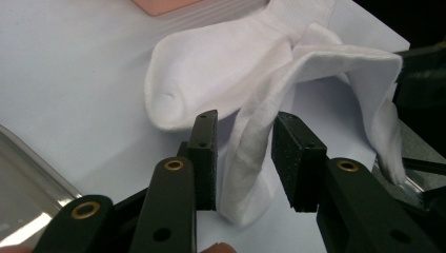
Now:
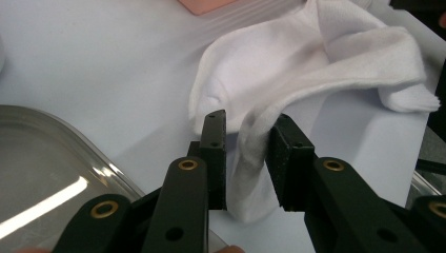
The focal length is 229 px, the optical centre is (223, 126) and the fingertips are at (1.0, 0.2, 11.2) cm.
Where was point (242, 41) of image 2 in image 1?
[198, 40]
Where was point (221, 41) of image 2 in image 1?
[174, 38]
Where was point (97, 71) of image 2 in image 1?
[39, 70]
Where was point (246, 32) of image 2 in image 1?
[202, 31]
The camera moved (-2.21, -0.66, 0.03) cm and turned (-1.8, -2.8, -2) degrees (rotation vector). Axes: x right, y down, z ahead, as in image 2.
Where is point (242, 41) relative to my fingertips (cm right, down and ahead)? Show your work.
In image 1: (198, 40)
Lens distortion: small
With the camera's turn undone = (198, 40) rotated by (1.8, 2.8, 2) degrees = (212, 31)
Parallax in x = 212 - 242 = -30 px
Pixels from centre = 212 - 223 = -11 px
Depth = (focal length * move right - pixels from centre * move ahead) / parallax = (229 * (-2.21) - (-11) * 0.03) / (-30) = (-506.09 - (-0.33)) / (-30) = -505.76 / (-30) = 16.9 cm
Right of the camera = (x - centre x) * depth / focal length = (242 - 223) * 16.9 / 229 = 1.4 cm
Down from the camera = (y - centre y) * depth / focal length = (41 - 126) * 16.9 / 229 = -6.3 cm
Offset = (right, down, depth) - fingertips = (1.4, -6.3, 16.9) - (1.0, 0.2, 11.2) = (0.4, -6.5, 5.7) cm
Between the fingers? no
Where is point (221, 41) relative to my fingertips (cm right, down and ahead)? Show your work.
In image 1: (174, 38)
Lens distortion: small
With the camera's turn undone = (174, 38) rotated by (1.8, 2.8, 2) degrees = (188, 29)
Parallax in x = 188 - 221 = -33 px
Pixels from centre = 188 - 223 = -35 px
Depth = (focal length * move right - pixels from centre * move ahead) / parallax = (229 * (-2.21) - (-35) * 0.03) / (-33) = (-506.09 - (-1.05)) / (-33) = -505.04 / (-33) = 15.3 cm
Right of the camera = (x - centre x) * depth / focal length = (221 - 223) * 15.3 / 229 = -0.1 cm
Down from the camera = (y - centre y) * depth / focal length = (41 - 126) * 15.3 / 229 = -5.7 cm
Offset = (right, down, depth) - fingertips = (-0.1, -5.7, 15.3) - (1.0, 0.2, 11.2) = (-1.1, -5.9, 4.1) cm
Between the fingers? no
